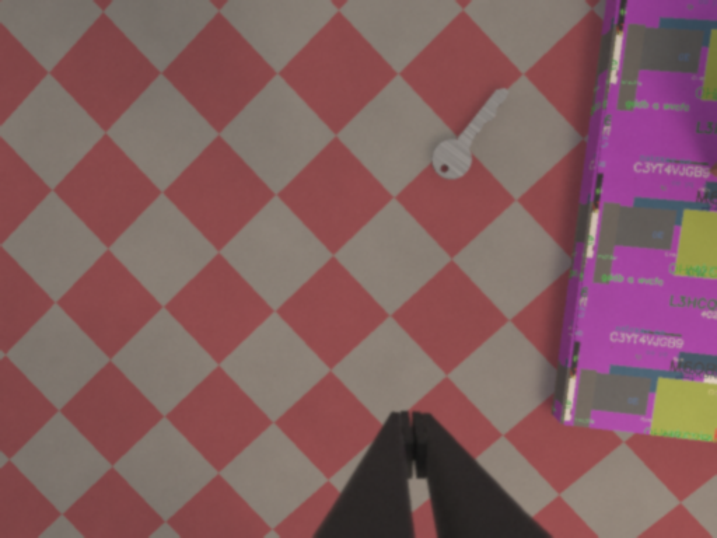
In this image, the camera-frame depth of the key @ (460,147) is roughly 202 mm.
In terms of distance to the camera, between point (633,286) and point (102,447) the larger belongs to point (102,447).
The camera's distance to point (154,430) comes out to 226 mm.
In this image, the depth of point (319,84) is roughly 207 mm.
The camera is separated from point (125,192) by 217 mm.
